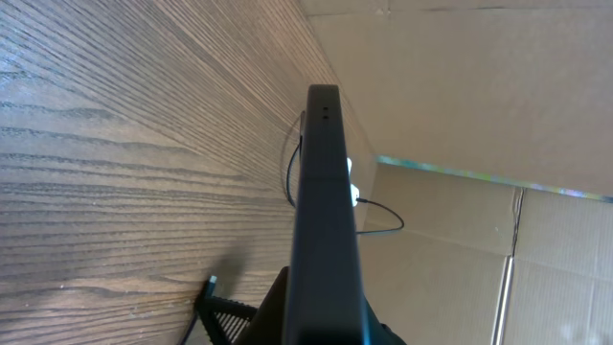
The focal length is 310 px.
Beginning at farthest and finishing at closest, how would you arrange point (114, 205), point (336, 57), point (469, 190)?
point (469, 190)
point (336, 57)
point (114, 205)

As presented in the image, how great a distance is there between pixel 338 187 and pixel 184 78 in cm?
23.8

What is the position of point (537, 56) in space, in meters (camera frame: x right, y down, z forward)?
(0.305, -0.155, 0.408)

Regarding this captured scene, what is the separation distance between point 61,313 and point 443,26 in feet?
1.616

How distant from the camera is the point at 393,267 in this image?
1.012 meters

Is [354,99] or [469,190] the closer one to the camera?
[354,99]

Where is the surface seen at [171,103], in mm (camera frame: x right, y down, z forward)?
(-117, -60, 267)

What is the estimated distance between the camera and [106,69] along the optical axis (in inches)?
8.41

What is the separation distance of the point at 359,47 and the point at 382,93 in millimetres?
150

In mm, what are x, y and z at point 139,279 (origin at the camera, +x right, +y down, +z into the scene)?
(-146, 92, 268)

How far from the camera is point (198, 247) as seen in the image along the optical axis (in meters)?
0.331

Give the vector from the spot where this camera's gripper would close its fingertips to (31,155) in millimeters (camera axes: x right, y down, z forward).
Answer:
(-163, -44, 88)

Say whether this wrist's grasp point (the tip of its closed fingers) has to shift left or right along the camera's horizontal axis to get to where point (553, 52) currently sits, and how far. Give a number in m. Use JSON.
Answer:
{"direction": "right", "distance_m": 0.316}

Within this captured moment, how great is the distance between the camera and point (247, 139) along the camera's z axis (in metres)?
0.376

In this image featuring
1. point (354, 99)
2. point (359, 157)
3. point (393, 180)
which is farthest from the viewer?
point (393, 180)

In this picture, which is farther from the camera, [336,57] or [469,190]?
[469,190]

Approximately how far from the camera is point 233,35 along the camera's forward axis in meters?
0.322

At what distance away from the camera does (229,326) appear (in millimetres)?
339

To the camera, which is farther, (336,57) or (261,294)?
(336,57)

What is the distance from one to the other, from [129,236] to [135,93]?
0.376ft

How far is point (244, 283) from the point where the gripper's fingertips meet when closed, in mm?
362

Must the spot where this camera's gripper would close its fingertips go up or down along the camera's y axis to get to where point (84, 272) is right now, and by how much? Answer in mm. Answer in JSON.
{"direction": "down", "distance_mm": 39}

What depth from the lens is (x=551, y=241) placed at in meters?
0.879

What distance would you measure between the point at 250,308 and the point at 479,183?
35.39 inches

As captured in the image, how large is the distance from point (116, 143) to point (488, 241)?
3.324 ft

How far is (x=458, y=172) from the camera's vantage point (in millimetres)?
980

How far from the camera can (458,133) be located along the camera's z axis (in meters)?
0.706
